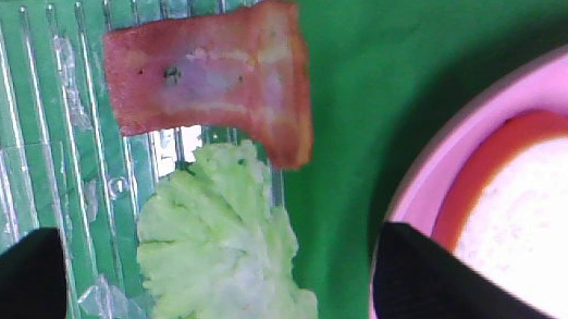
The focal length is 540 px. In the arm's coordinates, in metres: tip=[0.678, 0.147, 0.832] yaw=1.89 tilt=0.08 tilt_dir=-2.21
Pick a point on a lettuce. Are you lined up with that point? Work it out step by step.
Lettuce: at (218, 248)
Going straight down, the gripper lands at: (224, 144)
Error right in the image ≈ -0.001 m
Error up in the image ≈ -0.045 m
Image right, in the arm's axes = (cos(yaw), sin(yaw)) = (cos(1.89), sin(1.89)) = (-0.314, 0.949)
Image up, in the arm's axes = (-sin(yaw), cos(yaw)) = (-0.949, -0.314)
Move = error right × image right + error up × image up = -0.001 × (-0.314, 0.949) + (-0.045) × (-0.949, -0.314) = (0.043, 0.013) m
Goal = tip + move = (0.678, 0.147) + (0.043, 0.013) = (0.721, 0.160) m
Distance to move = √(0.043² + 0.013²) = 0.045 m
Lined up (within 0.02 m)? 0.045 ≥ 0.02, so no
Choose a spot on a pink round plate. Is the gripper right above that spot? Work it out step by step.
Pink round plate: at (538, 86)
Going straight down, the gripper lands at: (224, 144)
Error right in the image ≈ 0.109 m
Error up in the image ≈ 0.024 m
Image right, in the arm's axes = (cos(yaw), sin(yaw)) = (cos(1.89), sin(1.89)) = (-0.314, 0.949)
Image up, in the arm's axes = (-sin(yaw), cos(yaw)) = (-0.949, -0.314)
Move = error right × image right + error up × image up = 0.109 × (-0.314, 0.949) + 0.024 × (-0.949, -0.314) = (-0.057, 0.096) m
Goal = tip + move = (0.678, 0.147) + (-0.057, 0.096) = (0.621, 0.243) m
Distance to move = √((-0.057)² + 0.096²) = 0.112 m
Lined up (within 0.02 m)? 0.112 ≥ 0.02, so no
